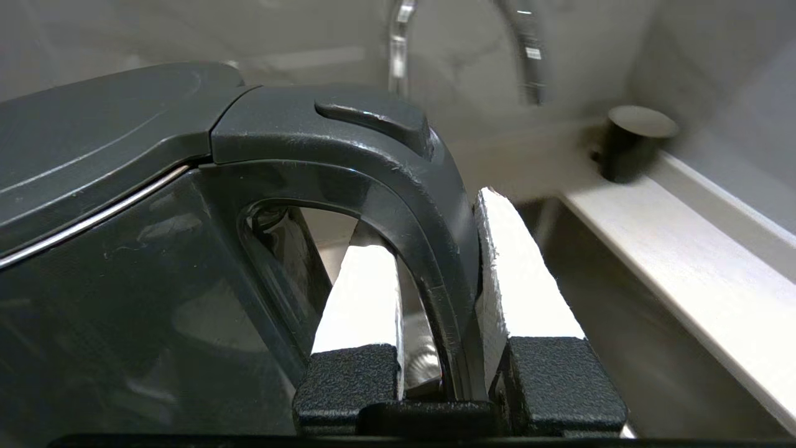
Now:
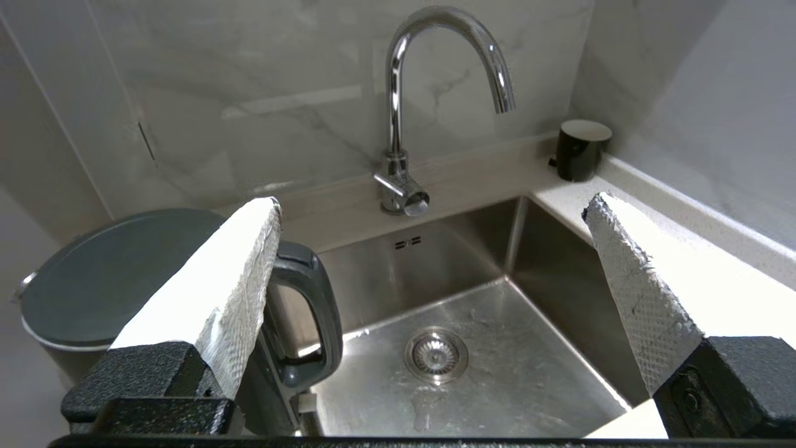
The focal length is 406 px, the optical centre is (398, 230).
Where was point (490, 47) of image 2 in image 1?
[524, 12]
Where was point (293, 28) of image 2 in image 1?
out of view
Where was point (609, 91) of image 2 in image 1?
[679, 73]
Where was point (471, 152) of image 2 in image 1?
[495, 137]
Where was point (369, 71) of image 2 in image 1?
[369, 33]
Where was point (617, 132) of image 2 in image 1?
[682, 126]
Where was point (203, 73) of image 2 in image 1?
[152, 29]
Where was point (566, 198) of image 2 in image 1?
[604, 203]
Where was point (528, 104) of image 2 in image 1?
[572, 83]
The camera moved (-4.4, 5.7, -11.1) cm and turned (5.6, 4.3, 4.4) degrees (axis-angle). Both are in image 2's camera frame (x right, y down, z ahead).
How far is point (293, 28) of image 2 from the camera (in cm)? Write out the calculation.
Same point in image 1: out of view, so can't triangulate
Depth ≈ 53.3 cm
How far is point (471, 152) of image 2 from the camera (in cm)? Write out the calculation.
Same point in image 1: (495, 137)
Lens distortion: small
Without the rotation = (495, 137) rotated by (-5.6, -4.3, -4.4) degrees = (456, 173)
Parallax in y = 173 - 152 = 21 px
Pixels from centre = 173 - 230 = -57 px
Depth = (focal length · move down - pixels from centre · move ahead) / parallax = (406 · 5.7 - (-57) · (-11.1)) / 21 = (2314.2 - 632.7) / 21 = 1681.5 / 21 = 80.1 cm
